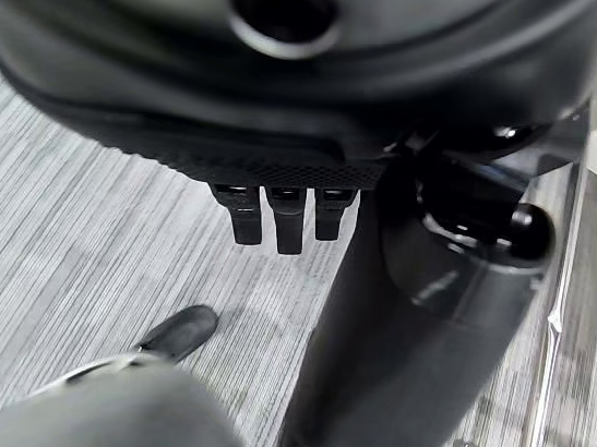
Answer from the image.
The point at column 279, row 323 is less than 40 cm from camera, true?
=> No.
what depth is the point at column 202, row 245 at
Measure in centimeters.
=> 62.2 cm.
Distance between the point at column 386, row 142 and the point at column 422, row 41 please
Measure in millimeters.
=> 18 mm.
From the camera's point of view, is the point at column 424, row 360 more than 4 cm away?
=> Yes.
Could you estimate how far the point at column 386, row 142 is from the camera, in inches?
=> 2.4 in.
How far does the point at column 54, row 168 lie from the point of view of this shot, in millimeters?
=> 598 mm.
